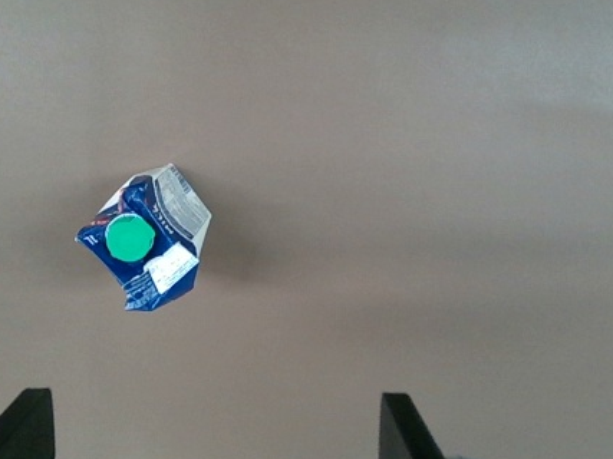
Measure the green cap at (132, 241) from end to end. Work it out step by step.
True size: about 3.4 cm
Opposite edges: (111, 221), (146, 255)
Size in pixels = sqrt((146 - 111)^2 + (255 - 221)^2) = 49 px
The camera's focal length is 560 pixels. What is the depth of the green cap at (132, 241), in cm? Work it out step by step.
Depth = focal length * true size / size in pixels = 560 * 3.4 / 49 = 38.9 cm
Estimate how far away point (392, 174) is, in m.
0.582
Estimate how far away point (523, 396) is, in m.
0.632
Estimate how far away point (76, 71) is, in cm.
54.9
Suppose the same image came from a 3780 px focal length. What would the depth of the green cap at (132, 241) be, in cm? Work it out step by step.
Depth = focal length * true size / size in pixels = 3780 * 3.4 / 49 = 262.3 cm
